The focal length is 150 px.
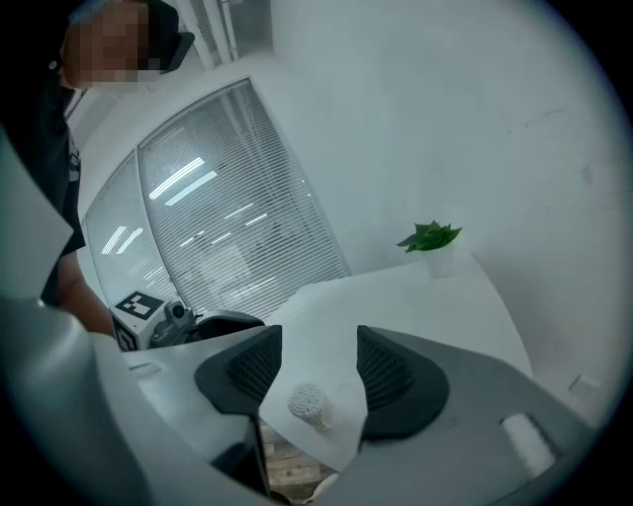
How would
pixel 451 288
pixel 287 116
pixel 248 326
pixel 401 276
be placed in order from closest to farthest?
1. pixel 248 326
2. pixel 451 288
3. pixel 401 276
4. pixel 287 116

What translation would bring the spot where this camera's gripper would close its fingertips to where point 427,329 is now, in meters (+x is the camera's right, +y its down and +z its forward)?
(0.240, 0.111, 0.141)

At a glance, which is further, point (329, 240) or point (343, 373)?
point (329, 240)

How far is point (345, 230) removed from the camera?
937 millimetres

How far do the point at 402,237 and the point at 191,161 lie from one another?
1.44 m

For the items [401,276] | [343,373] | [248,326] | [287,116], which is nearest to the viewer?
[248,326]

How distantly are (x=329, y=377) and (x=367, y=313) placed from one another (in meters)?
0.21

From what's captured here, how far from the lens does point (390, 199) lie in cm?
66.4

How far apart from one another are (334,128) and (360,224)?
567mm

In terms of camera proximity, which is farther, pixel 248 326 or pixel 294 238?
pixel 294 238

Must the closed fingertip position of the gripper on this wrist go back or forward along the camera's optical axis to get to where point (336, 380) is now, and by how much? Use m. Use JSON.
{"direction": "forward", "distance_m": 0.133}

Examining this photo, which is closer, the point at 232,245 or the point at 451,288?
the point at 451,288

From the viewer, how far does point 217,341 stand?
5.9 cm

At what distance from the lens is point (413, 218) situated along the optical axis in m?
0.61

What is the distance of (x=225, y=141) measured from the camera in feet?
2.63

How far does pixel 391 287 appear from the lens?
46.8 cm

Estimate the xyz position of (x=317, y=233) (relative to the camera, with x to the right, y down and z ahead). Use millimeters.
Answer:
(14, -110, 950)

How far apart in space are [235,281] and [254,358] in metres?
0.98

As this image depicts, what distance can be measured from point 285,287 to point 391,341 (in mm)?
937

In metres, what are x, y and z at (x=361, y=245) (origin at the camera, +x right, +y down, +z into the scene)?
(0.286, -0.033, 0.914)

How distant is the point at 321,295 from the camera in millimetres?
670

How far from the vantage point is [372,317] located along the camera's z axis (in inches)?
14.86

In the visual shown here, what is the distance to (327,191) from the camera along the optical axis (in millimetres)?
900

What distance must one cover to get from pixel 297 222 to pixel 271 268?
33.2cm

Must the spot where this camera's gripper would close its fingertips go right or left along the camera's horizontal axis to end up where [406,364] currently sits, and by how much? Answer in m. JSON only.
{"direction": "right", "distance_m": 0.045}

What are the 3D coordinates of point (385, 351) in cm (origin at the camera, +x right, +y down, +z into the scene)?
(3.5, 5.0, 6.3)

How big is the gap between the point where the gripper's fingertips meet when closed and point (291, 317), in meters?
0.55
